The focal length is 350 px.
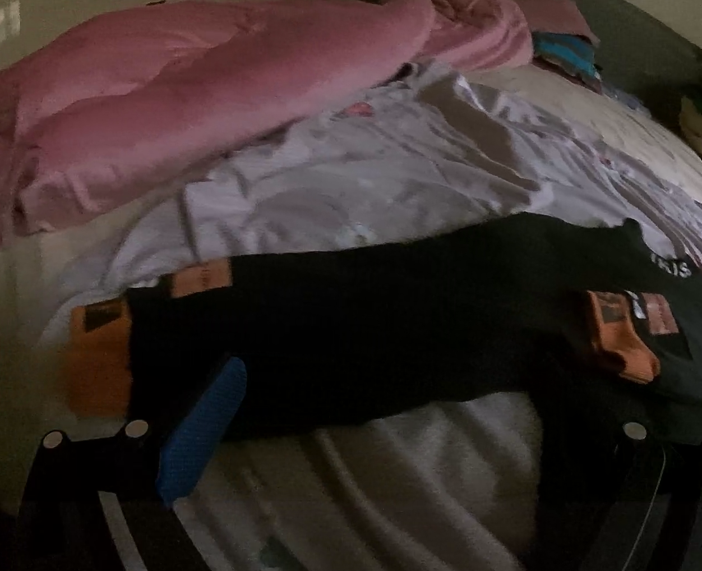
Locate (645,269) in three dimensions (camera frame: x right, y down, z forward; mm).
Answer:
(299, -11, 258)

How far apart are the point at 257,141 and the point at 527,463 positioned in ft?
1.234

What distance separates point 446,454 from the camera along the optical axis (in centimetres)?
15.6

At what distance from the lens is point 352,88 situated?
0.436 m

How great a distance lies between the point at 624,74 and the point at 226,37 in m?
1.934

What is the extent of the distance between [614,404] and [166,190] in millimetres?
404

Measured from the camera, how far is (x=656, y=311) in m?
0.227

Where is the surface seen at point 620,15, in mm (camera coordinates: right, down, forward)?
(1402, -1424, 962)

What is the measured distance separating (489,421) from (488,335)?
2.12 inches

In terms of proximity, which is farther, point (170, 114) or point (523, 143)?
point (523, 143)

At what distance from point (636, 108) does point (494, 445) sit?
1.911 meters

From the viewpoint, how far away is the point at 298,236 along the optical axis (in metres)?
0.260

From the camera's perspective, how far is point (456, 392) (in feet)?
0.580

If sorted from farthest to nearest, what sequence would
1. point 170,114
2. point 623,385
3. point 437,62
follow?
point 437,62, point 170,114, point 623,385

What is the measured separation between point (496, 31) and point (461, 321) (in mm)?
1050

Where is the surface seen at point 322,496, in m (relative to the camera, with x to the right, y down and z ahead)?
(-0.015, 0.094, 0.134)

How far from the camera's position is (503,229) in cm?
25.9

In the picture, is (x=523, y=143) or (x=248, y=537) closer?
(x=248, y=537)

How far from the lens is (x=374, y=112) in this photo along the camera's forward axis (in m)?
0.452

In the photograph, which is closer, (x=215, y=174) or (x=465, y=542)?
(x=465, y=542)

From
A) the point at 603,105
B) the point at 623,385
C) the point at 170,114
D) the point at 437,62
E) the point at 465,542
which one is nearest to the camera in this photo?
the point at 465,542

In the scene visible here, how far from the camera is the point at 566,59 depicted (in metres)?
1.056

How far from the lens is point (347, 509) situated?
0.129m
